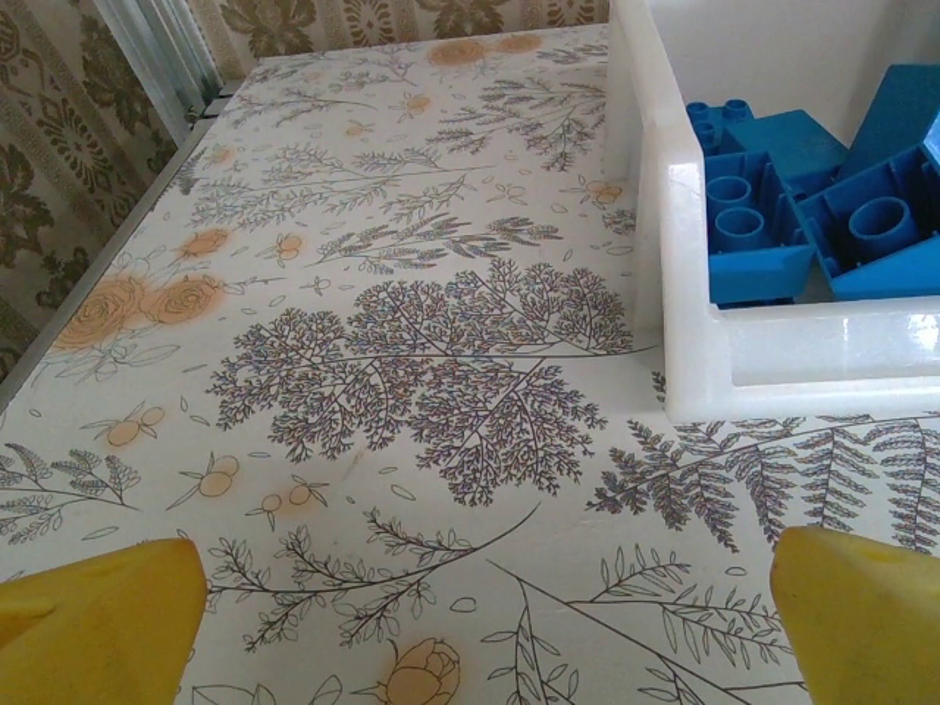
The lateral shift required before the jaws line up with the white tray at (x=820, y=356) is 8.5cm to the right.
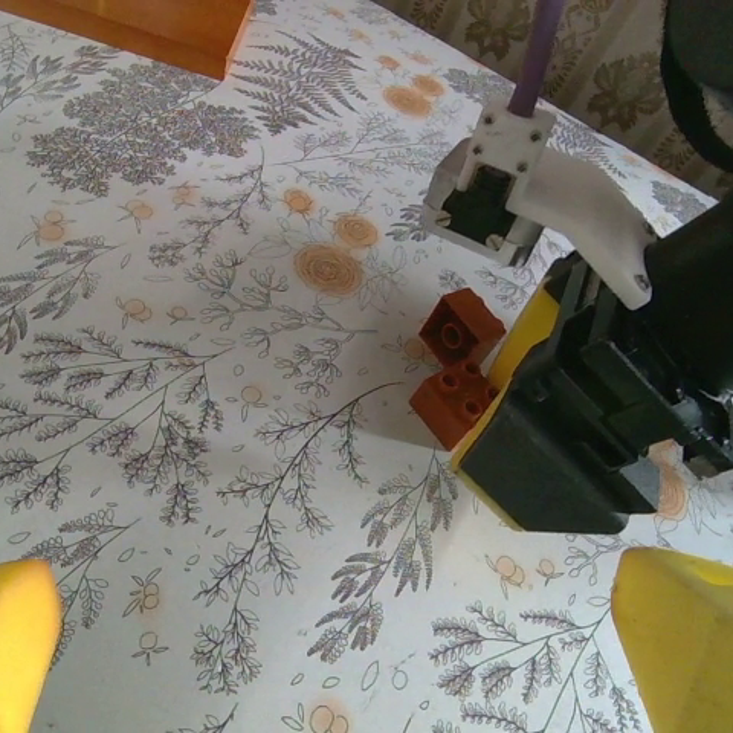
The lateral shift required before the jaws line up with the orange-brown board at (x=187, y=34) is 9.6cm to the left.
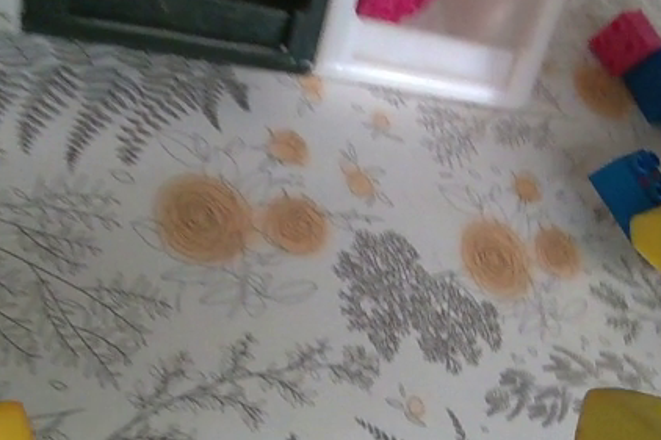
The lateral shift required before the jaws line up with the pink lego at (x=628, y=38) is 21.8cm to the right.
